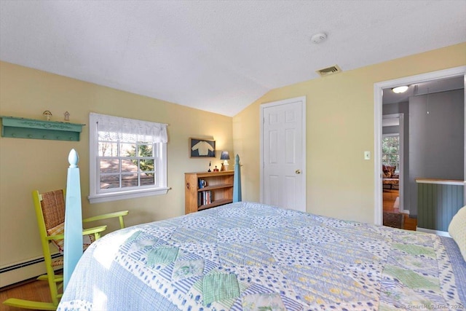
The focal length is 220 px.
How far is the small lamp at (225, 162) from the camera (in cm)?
391.2
